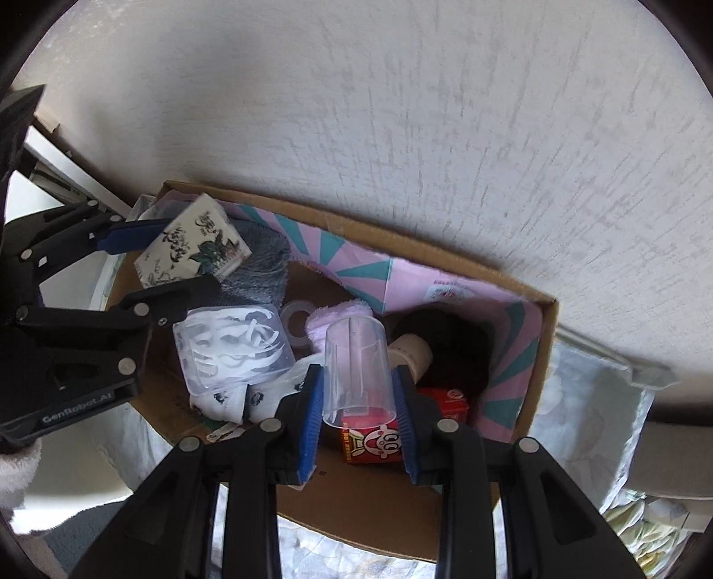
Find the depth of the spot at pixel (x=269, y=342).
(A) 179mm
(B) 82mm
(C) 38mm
A

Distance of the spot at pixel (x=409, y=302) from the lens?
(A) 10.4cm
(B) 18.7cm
B

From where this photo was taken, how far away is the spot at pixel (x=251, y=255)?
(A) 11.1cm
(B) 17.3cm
B

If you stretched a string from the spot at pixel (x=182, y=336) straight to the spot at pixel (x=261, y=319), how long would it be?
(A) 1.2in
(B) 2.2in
B

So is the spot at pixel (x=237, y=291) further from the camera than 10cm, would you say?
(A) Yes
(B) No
A

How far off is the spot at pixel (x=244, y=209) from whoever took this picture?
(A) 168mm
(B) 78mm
A

